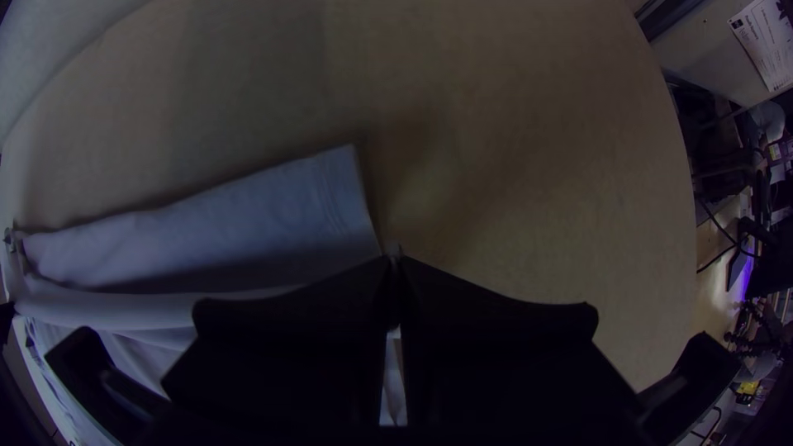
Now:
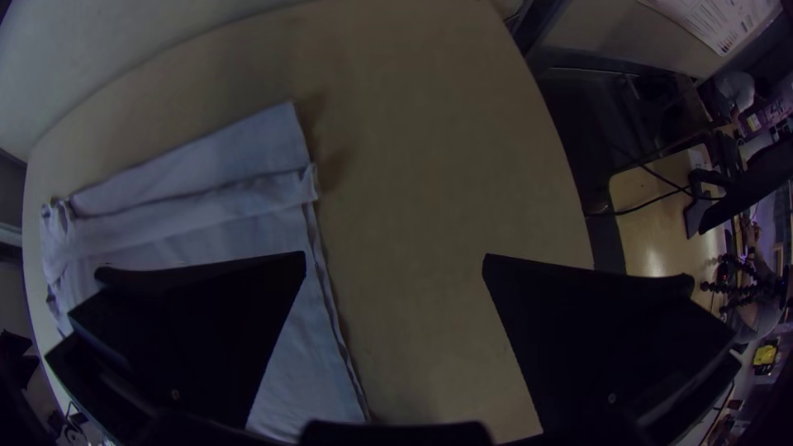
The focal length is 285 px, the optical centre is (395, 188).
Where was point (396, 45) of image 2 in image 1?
[538, 41]
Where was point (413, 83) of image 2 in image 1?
[573, 124]
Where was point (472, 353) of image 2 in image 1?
out of view
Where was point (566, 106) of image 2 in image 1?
hidden
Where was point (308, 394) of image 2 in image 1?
out of view
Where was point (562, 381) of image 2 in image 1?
on the gripper
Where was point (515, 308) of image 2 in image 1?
on the gripper
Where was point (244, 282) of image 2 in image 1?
on the gripper
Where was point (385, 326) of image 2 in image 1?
out of view
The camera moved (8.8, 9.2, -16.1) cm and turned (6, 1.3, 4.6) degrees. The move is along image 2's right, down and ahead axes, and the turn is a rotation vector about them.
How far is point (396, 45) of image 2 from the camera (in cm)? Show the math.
In image 1: (538, 41)
Lens distortion: too large to triangulate
Depth ≈ 33.8 cm
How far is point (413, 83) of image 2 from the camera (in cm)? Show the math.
In image 1: (573, 124)
Lens distortion: too large to triangulate
Depth ≈ 32.5 cm
